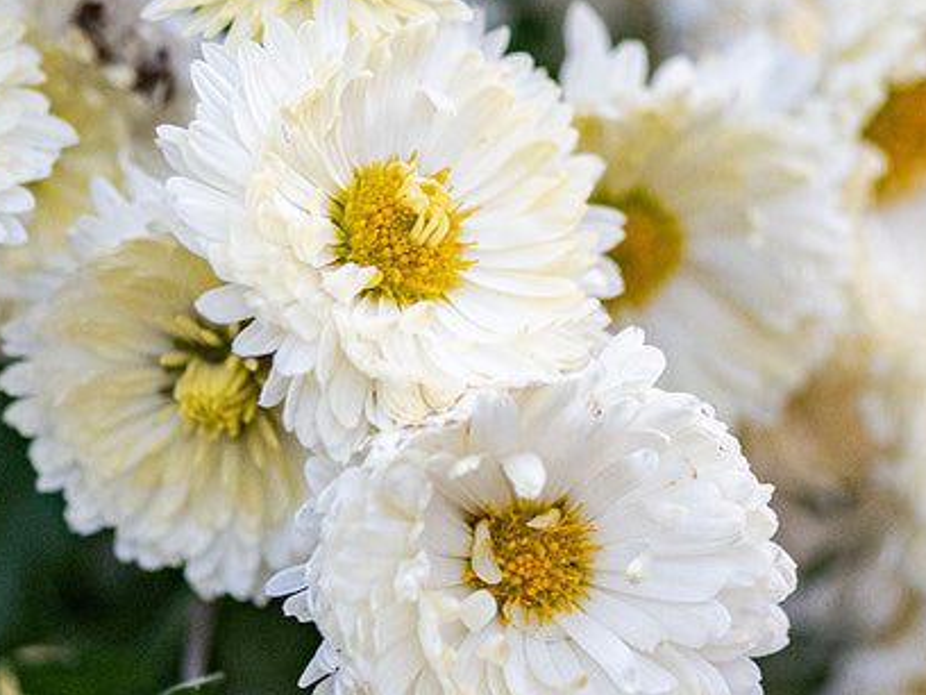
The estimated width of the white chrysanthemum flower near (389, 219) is 4.1 cm.
